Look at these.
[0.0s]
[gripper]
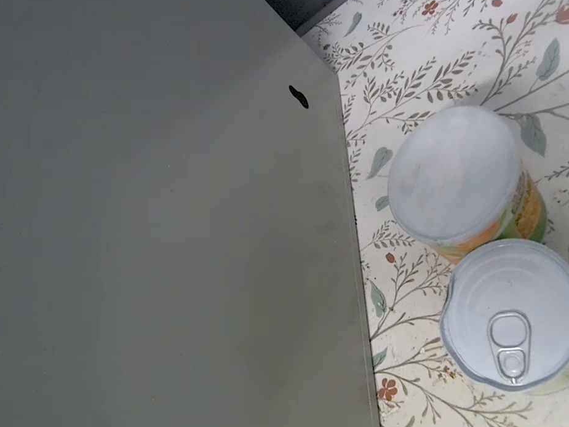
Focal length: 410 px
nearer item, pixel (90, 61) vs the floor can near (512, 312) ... The floor can near (512, 312)
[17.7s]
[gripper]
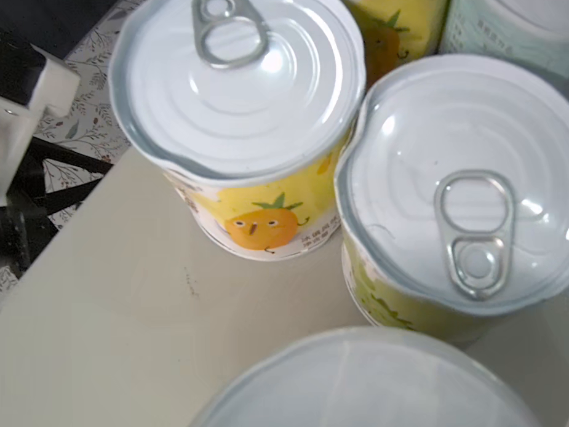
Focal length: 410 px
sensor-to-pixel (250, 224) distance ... 14 cm
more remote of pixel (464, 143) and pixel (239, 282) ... Pixel (239, 282)
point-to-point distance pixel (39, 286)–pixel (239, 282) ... 8 cm
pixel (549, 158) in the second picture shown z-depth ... 11 cm
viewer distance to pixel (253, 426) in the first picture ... 21 cm
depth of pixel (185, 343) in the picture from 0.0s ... 20 cm
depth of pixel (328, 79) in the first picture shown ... 42 cm
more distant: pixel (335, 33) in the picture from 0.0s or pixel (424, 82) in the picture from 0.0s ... Pixel (335, 33) in the picture from 0.0s
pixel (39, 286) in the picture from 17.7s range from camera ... 19 cm
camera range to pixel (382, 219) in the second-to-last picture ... 35 cm
